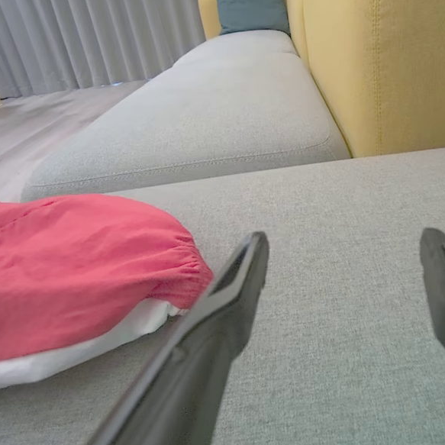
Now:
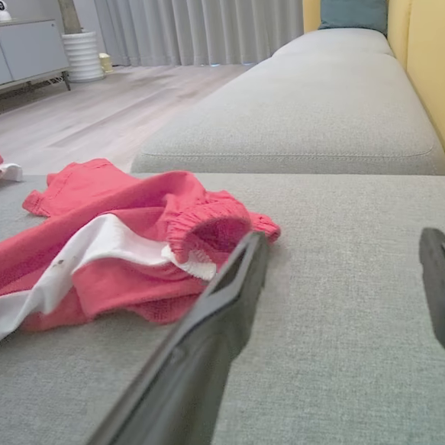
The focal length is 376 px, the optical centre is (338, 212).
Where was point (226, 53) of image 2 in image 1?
[127, 70]
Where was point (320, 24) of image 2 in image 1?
[220, 30]
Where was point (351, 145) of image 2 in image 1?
[248, 145]
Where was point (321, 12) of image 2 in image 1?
[220, 18]
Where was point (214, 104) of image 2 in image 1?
[105, 123]
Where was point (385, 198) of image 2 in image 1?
[270, 189]
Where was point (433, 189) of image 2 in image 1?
[317, 174]
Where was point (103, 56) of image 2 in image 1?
out of view
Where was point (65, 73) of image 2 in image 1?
out of view
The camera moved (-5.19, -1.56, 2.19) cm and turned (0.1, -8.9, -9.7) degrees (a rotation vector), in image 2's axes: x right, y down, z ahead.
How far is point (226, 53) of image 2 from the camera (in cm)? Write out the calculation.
Match in image 1: (127, 70)
Lens distortion: small
Without the rotation = (127, 70) rotated by (-0.1, 8.9, 9.7) degrees = (222, 53)
Disparity in x = 222 − 226 = -4 px, too small to triangulate
Depth by eye ≈ 365.6 cm
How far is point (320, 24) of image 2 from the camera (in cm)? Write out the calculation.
Match in image 1: (220, 30)
Lens distortion: small
Without the rotation = (220, 30) rotated by (-0.1, 8.9, 9.7) degrees = (312, 24)
Disparity in x = 312 − 320 = -8 px, too small to triangulate
Depth by eye ≈ 265.0 cm
